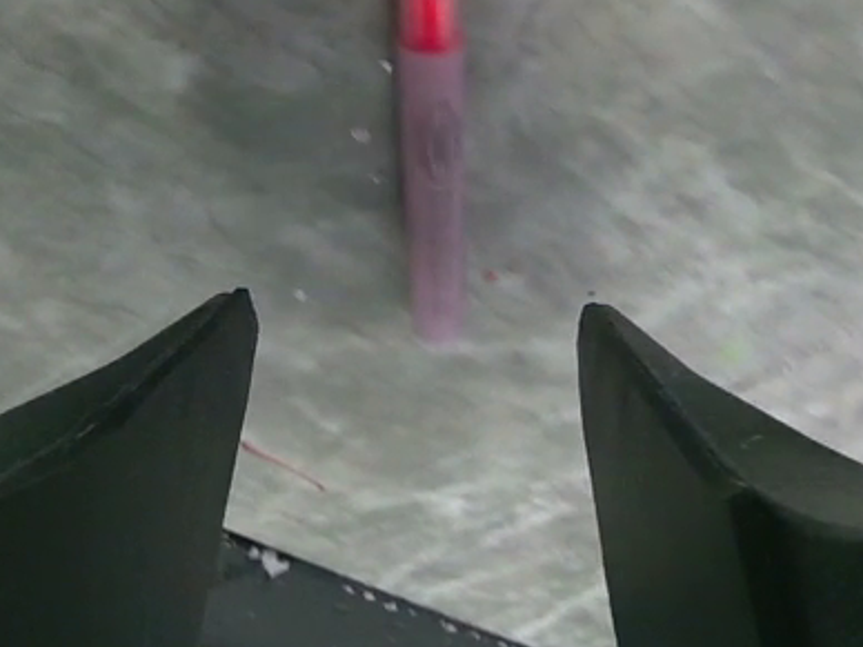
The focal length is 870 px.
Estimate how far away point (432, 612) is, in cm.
31.9
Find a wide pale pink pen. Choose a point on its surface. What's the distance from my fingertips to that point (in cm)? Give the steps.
Where the fingertips would meet: at (416, 318), depth ~ 14.9 cm
Wide pale pink pen: at (432, 36), depth ~ 14.3 cm
Ahead = object depth - fingertip depth = 14.3 - 14.9 = -0.6 cm
Right of the fingertips ~ 0.3 cm
Down from the fingertips ~ -4.7 cm
Distance = sqrt(ahead**2 + right**2 + down**2) = sqrt((-0.6)**2 + 0.3**2 + (-4.7)**2) = 4.7 cm
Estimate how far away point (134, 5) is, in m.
0.13
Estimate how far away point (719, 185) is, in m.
0.19
